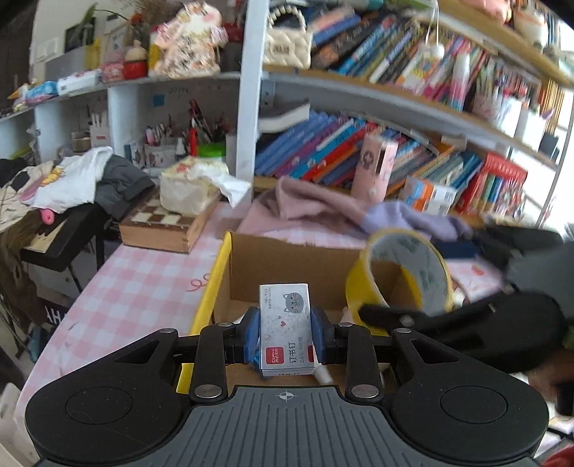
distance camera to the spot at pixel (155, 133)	0.697m
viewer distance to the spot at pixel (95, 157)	0.495m
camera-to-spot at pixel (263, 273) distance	0.355m
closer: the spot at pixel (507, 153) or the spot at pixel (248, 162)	the spot at pixel (248, 162)
